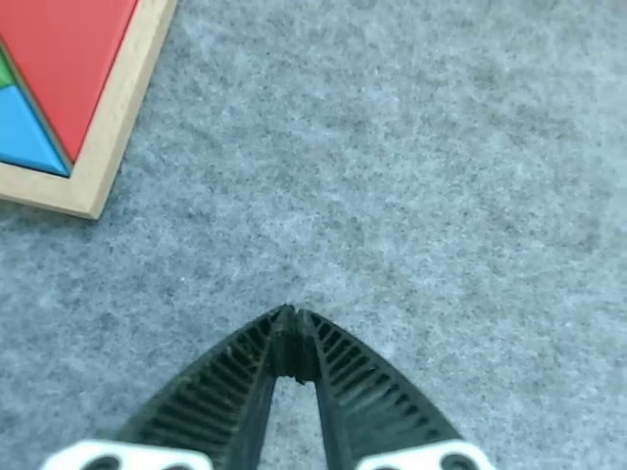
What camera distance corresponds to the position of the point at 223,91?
161mm

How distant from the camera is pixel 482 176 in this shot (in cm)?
16.4

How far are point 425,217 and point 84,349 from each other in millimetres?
119

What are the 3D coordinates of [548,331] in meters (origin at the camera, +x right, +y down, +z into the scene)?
(0.078, 0.033, 0.154)

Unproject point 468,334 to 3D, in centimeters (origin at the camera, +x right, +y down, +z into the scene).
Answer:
(4.9, 3.4, 15.1)

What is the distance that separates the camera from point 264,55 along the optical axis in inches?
6.53

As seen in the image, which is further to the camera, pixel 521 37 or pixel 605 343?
pixel 521 37

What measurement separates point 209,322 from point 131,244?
0.118 feet

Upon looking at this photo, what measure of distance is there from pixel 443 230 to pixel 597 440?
0.282 feet

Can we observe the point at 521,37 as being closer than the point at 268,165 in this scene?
No

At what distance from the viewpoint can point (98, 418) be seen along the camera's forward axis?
0.425ft

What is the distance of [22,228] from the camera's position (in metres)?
0.140

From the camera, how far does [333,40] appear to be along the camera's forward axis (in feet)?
0.560

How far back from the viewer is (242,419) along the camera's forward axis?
3.30 inches

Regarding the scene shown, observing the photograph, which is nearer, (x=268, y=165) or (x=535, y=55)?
(x=268, y=165)

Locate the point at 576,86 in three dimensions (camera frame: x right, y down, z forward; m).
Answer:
(0.101, -0.060, 0.178)

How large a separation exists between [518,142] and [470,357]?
83 millimetres

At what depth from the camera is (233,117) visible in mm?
159

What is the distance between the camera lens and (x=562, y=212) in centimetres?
16.4

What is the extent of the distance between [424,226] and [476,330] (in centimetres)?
4.0

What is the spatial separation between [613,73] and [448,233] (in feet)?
0.339
